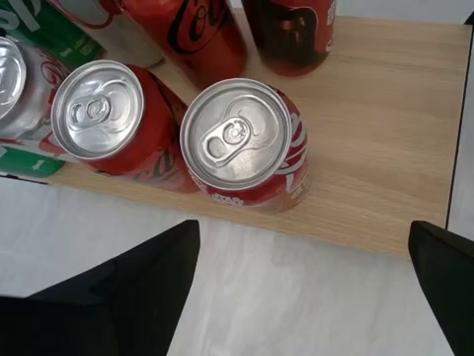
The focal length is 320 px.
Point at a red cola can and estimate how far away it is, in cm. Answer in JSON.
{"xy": [117, 109], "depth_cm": 16.4}
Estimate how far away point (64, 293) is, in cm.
6.0
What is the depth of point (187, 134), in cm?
15.2
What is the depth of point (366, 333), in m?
0.279
